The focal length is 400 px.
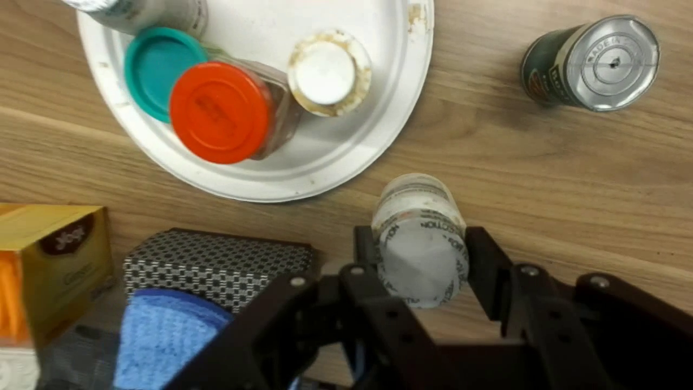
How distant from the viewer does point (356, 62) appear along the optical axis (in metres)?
0.189

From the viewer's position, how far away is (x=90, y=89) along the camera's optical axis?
10.96 inches

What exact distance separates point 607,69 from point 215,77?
187mm

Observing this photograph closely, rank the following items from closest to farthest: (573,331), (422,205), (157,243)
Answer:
(573,331) → (422,205) → (157,243)

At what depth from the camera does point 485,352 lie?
0.305 ft

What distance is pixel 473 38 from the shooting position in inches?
10.04

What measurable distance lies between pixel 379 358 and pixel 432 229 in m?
0.077

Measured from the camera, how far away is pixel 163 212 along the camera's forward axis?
30.3cm

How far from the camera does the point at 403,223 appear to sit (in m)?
0.157

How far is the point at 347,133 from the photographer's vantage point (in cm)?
26.7

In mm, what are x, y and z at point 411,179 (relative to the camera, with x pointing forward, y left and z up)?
(213, -34, 10)

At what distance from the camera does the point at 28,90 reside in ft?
0.921

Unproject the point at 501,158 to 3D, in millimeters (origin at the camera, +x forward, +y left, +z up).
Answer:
(277, -106, 27)

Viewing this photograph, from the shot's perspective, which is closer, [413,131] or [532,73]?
[532,73]

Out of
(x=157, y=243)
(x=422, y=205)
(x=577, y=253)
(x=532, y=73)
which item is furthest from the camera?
(x=577, y=253)

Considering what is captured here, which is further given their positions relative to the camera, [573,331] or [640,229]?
[640,229]

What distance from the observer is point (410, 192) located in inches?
7.30

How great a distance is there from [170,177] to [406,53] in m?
0.189

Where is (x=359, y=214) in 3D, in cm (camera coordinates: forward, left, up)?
(29.4, -0.8, -1.3)

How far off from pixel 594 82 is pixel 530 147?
0.254 feet

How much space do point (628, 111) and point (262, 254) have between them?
0.857 ft

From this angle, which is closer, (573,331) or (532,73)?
(573,331)

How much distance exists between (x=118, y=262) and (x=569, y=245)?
0.347 m
